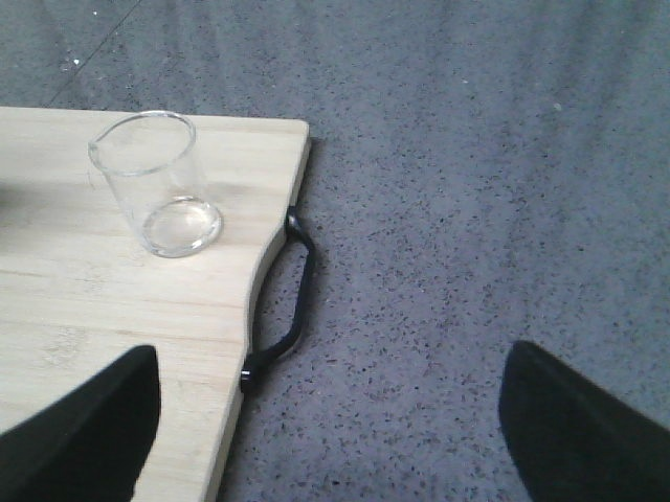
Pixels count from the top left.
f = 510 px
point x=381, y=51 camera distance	444mm
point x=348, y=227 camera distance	302mm
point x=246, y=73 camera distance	428mm
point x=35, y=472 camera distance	68mm
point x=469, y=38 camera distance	455mm
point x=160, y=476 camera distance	193mm
